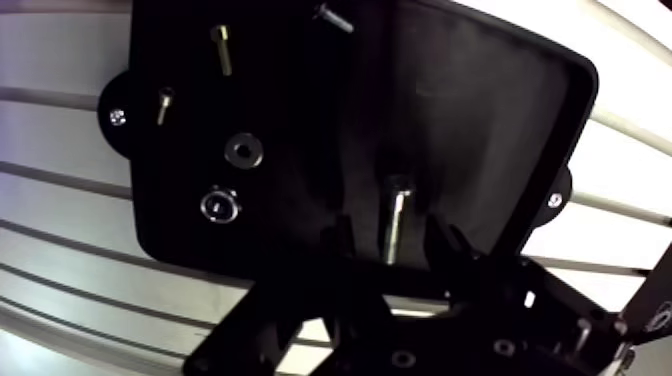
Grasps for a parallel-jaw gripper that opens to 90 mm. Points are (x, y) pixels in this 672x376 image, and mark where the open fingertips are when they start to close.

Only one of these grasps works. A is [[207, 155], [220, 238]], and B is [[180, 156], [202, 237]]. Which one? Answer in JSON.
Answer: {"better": "A", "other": "slips"}

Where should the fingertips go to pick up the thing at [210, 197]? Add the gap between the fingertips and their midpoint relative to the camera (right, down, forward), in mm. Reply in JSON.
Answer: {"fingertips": [[184, 185], [260, 214]], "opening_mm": 39, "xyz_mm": [-47, 4, 179]}

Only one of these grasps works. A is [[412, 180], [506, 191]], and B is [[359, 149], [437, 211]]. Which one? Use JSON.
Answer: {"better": "B", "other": "finger_hits_object"}

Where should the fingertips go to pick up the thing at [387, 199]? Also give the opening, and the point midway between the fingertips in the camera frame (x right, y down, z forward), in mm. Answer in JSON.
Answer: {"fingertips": [[363, 174], [416, 209]], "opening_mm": 33, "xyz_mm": [32, 0, 177]}

